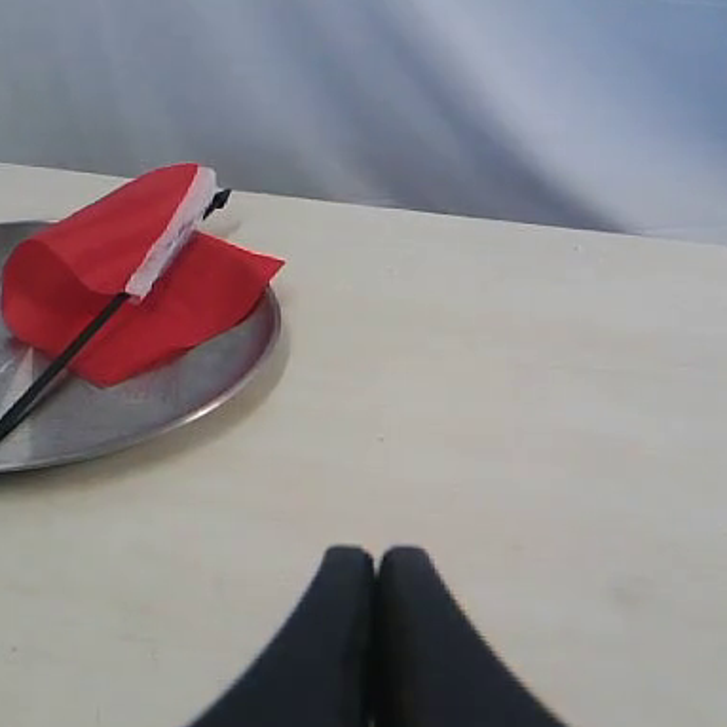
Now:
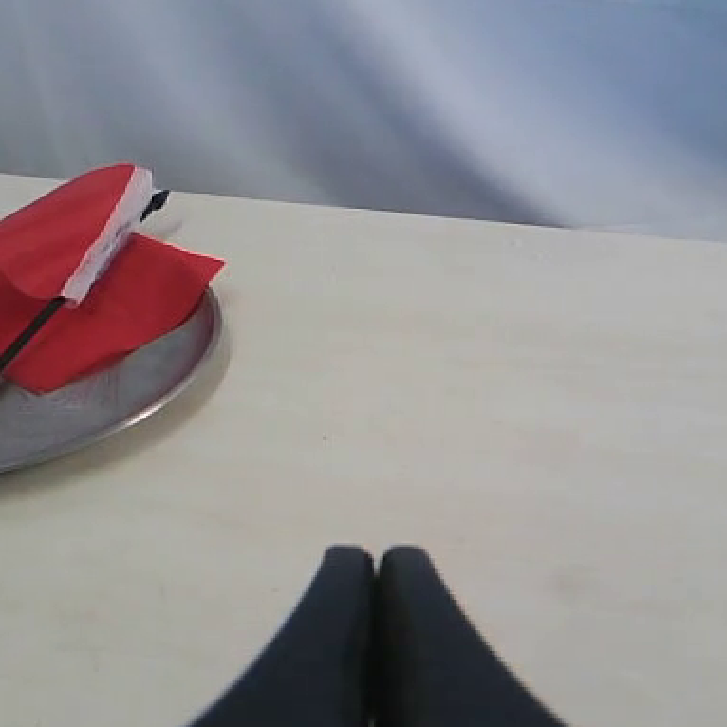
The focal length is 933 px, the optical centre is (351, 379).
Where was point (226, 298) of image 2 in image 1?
[286, 298]
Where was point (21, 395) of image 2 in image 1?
[85, 388]
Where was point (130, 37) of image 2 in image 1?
[196, 37]
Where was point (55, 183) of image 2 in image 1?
[122, 181]
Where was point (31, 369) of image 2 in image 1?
[94, 362]
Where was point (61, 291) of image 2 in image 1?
[125, 287]
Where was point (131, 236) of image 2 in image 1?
[194, 234]
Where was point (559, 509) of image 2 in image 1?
[616, 519]
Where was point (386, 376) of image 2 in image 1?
[442, 380]
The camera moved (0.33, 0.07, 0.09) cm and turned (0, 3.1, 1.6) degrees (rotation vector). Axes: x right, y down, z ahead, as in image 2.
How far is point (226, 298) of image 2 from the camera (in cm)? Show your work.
Same point in image 1: (286, 298)
Lens distortion: small
Corrected for the turn = (286, 298) rotated by (0, -3.1, -1.6) degrees = (233, 300)
Shift in x = 233 − 226 = 7 px, too small to triangulate
Estimated depth ≈ 56.0 cm
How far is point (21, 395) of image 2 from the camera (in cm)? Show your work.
Same point in image 1: (85, 388)
Lens distortion: small
Corrected for the turn = (85, 388) rotated by (0, -3.1, -1.6) degrees = (30, 396)
Shift in x = 30 − 21 = 9 px, too small to triangulate
Estimated depth ≈ 46.2 cm
